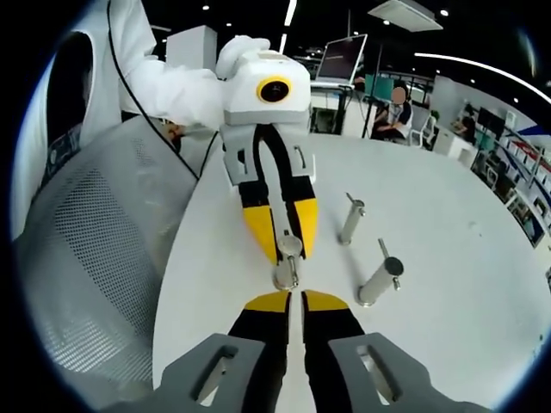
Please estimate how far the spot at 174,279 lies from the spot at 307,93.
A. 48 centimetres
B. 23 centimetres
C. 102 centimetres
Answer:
B.
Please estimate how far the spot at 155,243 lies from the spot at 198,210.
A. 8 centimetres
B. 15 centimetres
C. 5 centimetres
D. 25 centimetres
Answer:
A.
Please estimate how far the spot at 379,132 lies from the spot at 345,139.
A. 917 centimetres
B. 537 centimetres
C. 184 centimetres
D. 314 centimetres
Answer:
C.
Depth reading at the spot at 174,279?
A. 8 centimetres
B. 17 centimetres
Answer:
B.
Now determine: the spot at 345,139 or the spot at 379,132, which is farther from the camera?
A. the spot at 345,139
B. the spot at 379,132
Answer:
B.
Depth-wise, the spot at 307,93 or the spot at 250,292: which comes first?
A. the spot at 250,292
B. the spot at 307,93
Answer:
B.
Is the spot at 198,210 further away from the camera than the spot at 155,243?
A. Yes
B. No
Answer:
A.
